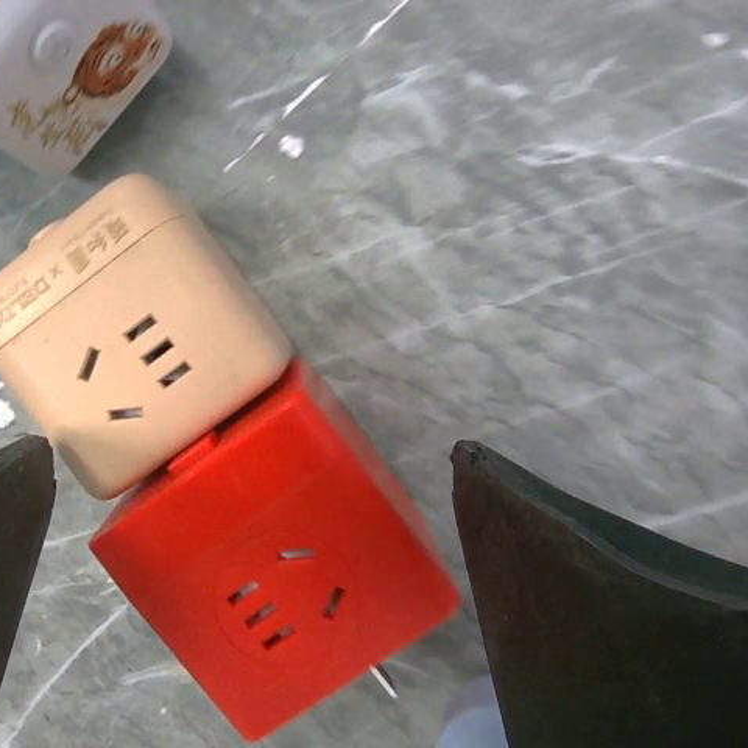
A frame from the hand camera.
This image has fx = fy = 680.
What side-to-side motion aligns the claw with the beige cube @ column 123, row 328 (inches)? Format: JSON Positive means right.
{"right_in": -1.1}
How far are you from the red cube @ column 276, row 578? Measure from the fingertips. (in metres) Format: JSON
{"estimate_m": 0.027}
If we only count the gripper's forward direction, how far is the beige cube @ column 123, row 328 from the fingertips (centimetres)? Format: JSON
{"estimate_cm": 2.1}
